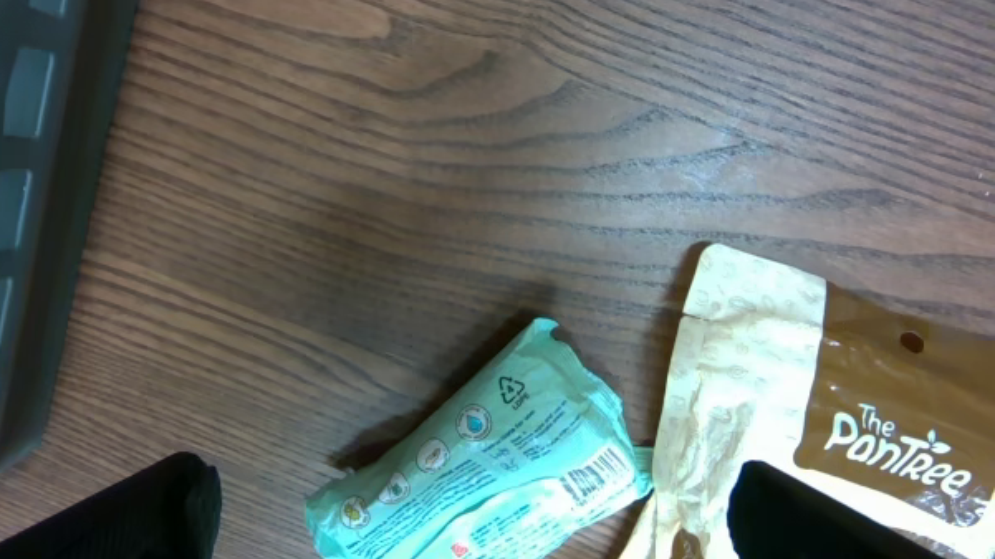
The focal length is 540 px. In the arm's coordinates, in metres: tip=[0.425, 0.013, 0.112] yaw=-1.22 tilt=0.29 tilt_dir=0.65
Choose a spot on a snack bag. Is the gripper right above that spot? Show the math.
Snack bag: at (826, 387)
Spot straight below the gripper: (491, 329)
Offset right in the image ≈ 0.110 m
Offset up in the image ≈ -0.008 m
Image right, in the arm's axes = (cos(yaw), sin(yaw)) = (cos(-1.22), sin(-1.22)) = (0.344, -0.939)
Image up, in the arm's axes = (-sin(yaw), cos(yaw)) = (0.939, 0.344)
Move = offset right × image right + offset up × image up = 0.110 × (0.344, -0.939) + (-0.008) × (0.939, 0.344) = (0.030, -0.106) m
Target = tip + move = (0.425, 0.013) + (0.030, -0.106) = (0.455, -0.093) m
Length of the move = √(0.030² + (-0.106)²) = 0.110 m
Lined up (within 0.02 m)? 0.110 ≥ 0.02, so no
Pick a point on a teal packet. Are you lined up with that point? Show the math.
Teal packet: at (515, 468)
Spot straight below the gripper: (491, 329)
Offset right in the image ≈ 0.011 m
Offset up in the image ≈ -0.046 m
Image right, in the arm's axes = (cos(yaw), sin(yaw)) = (cos(-1.22), sin(-1.22)) = (0.344, -0.939)
Image up, in the arm's axes = (-sin(yaw), cos(yaw)) = (0.939, 0.344)
Move = offset right × image right + offset up × image up = 0.011 × (0.344, -0.939) + (-0.046) × (0.939, 0.344) = (-0.039, -0.026) m
Target = tip + move = (0.425, 0.013) + (-0.039, -0.026) = (0.386, -0.013) m
Length of the move = √((-0.039)² + (-0.026)²) = 0.047 m
Lined up (within 0.02 m)? 0.047 ≥ 0.02, so no
